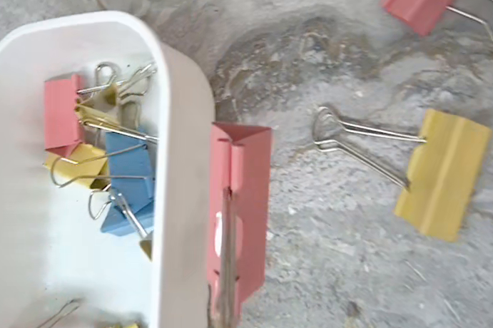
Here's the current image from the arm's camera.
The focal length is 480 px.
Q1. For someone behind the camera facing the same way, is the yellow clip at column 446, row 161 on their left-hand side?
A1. no

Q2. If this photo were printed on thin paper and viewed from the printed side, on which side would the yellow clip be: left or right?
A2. right

